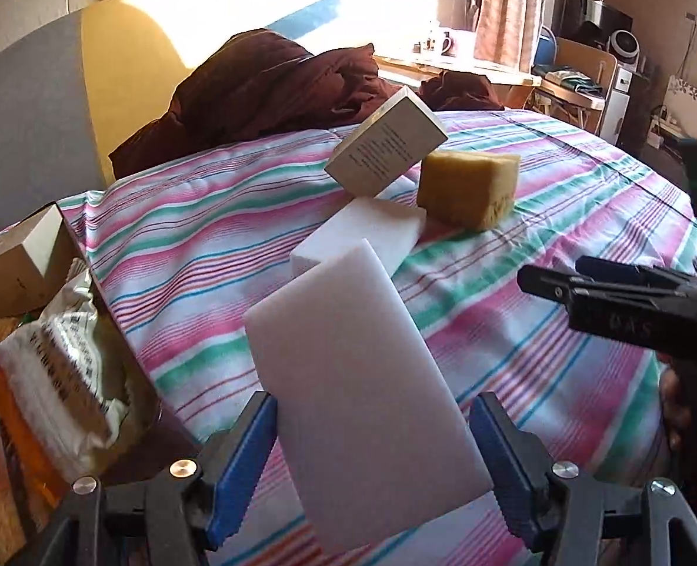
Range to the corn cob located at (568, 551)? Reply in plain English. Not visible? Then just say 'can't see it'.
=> can't see it
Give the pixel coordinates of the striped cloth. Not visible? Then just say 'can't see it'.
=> (528, 336)
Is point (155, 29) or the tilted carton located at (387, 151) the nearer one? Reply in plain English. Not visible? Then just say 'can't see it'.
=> The tilted carton located at (387, 151) is closer.
